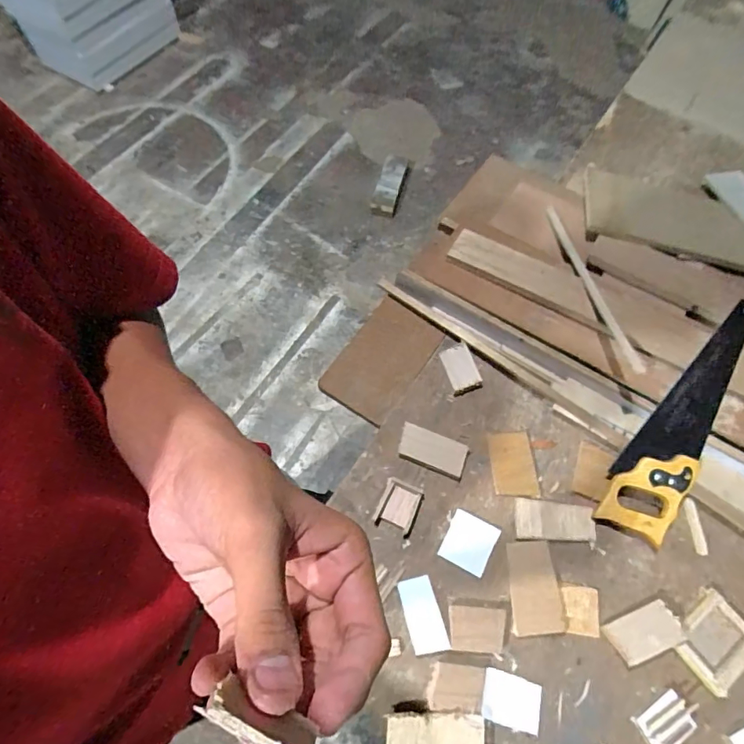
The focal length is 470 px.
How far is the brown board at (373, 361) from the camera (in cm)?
80.6
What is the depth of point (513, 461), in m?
0.716
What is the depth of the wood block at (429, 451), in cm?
72.6
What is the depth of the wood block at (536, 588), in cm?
64.9
